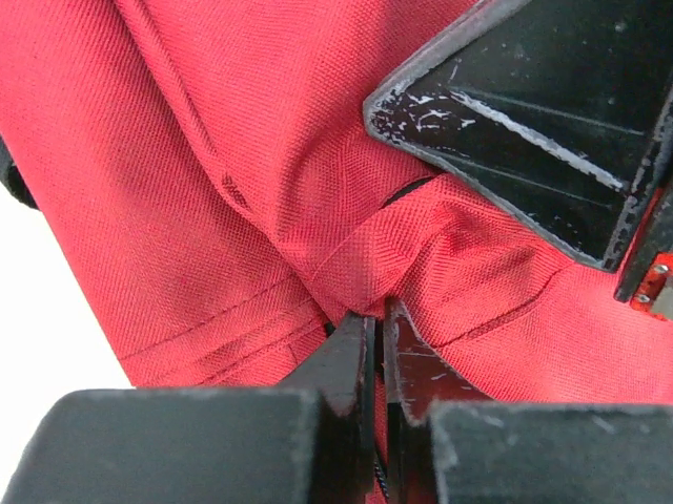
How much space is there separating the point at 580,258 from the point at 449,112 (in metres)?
0.047

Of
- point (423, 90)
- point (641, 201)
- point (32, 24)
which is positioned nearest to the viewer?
point (641, 201)

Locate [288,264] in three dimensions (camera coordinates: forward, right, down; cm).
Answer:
(14.0, -1.4, 0.4)

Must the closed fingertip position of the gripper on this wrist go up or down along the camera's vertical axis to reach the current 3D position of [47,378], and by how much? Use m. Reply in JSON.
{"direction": "down", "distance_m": 0.027}

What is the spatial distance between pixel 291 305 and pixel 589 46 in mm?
106

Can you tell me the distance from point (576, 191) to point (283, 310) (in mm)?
92

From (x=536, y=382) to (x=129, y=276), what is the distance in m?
0.134

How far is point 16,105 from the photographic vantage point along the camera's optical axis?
13.7 centimetres

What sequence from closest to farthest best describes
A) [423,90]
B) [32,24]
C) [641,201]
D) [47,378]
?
1. [641,201]
2. [423,90]
3. [32,24]
4. [47,378]

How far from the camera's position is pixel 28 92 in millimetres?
136

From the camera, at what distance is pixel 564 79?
8.6 centimetres

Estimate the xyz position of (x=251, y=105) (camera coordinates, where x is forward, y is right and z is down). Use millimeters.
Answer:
(128, -23, -41)

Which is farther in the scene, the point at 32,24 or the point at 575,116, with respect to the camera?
the point at 32,24

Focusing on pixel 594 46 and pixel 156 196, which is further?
pixel 156 196

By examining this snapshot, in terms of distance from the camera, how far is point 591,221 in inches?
3.80

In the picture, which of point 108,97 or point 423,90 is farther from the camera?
point 108,97

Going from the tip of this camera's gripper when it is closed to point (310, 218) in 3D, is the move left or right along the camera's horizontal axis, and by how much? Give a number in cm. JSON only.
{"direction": "left", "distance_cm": 2.2}

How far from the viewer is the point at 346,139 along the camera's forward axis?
13.7 cm

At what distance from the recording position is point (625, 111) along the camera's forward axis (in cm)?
8.2

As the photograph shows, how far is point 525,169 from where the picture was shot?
0.349 ft

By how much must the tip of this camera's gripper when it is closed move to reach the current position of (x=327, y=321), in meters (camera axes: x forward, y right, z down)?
(-0.002, -0.017, 0.003)

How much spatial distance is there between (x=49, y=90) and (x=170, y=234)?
0.051 m

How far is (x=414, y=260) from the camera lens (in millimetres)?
133

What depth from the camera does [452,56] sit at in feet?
0.323

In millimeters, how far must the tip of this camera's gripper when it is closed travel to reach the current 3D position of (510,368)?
47

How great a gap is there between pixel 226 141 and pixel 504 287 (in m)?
0.095

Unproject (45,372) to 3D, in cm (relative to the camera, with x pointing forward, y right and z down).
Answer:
(17.7, -10.6, 4.4)
